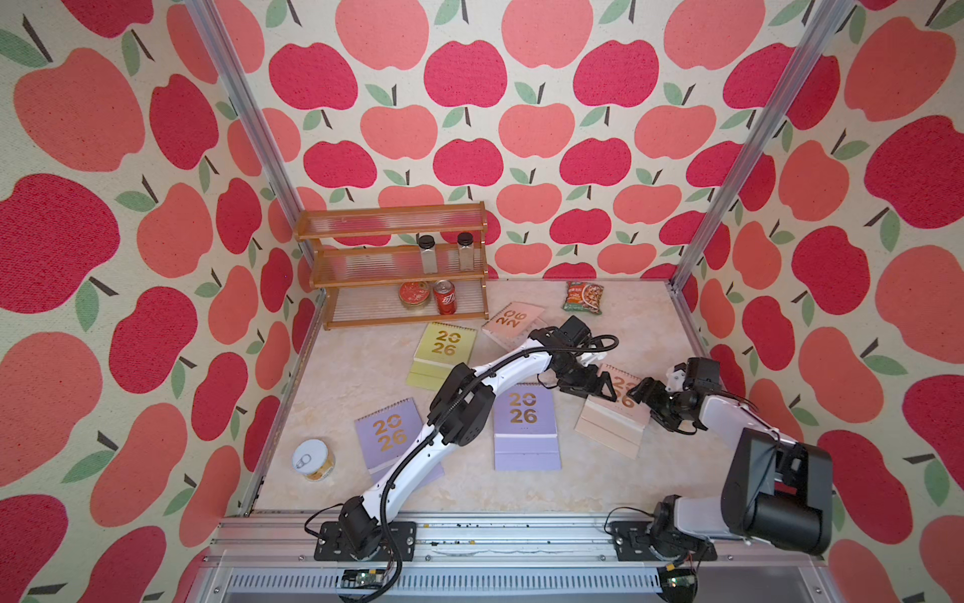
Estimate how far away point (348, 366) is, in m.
1.023
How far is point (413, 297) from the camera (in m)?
1.126
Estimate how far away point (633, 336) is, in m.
1.092
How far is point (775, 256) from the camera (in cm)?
84.6
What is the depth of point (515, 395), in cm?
93.9
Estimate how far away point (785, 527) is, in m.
0.428
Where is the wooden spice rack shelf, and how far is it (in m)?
(417, 264), 1.007 m
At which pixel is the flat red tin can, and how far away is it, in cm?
(413, 294), 112.8 cm
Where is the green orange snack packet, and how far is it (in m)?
(579, 296), 1.159 m
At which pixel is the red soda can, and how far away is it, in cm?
(444, 289), 104.7 cm
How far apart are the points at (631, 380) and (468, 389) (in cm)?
57.6
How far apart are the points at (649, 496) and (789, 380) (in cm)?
39.7
